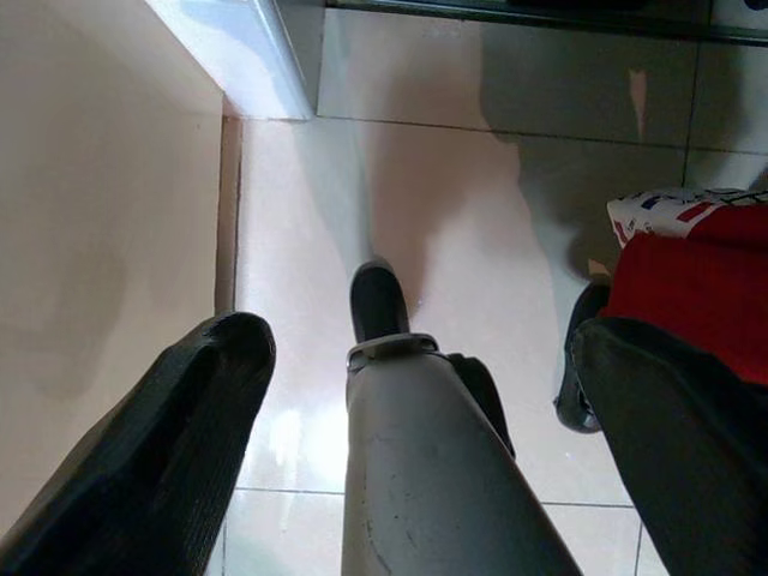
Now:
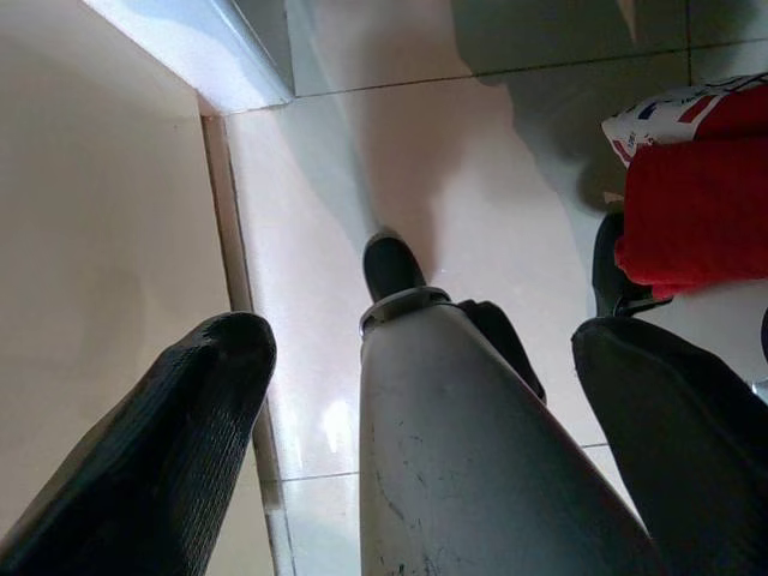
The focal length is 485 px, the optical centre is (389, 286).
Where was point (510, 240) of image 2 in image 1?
[495, 292]
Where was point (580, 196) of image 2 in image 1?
[567, 261]
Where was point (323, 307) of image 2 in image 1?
[303, 323]
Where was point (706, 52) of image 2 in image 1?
[702, 153]
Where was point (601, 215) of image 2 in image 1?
[584, 283]
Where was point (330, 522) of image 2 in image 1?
[268, 538]
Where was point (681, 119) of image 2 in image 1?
[679, 217]
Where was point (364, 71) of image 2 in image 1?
[386, 105]
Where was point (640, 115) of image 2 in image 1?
[643, 204]
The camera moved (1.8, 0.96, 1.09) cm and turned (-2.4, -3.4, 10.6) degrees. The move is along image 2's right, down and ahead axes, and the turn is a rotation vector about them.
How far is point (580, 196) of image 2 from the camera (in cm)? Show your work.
Same point in image 1: (567, 261)
Lens distortion: small
Without the rotation = (567, 261) rotated by (2.4, 3.4, -10.6) degrees = (591, 204)
Parallax in x = 591 − 580 = 11 px
Pixels from centre = 591 − 389 = 202 px
Depth = (focal length × move right − pixels from centre × move ahead) ÷ parallax = (485 × 1.8 − 202 × 1.09) ÷ 11 = (873 − 220.18) ÷ 11 = 652.82 ÷ 11 = 59.3 cm
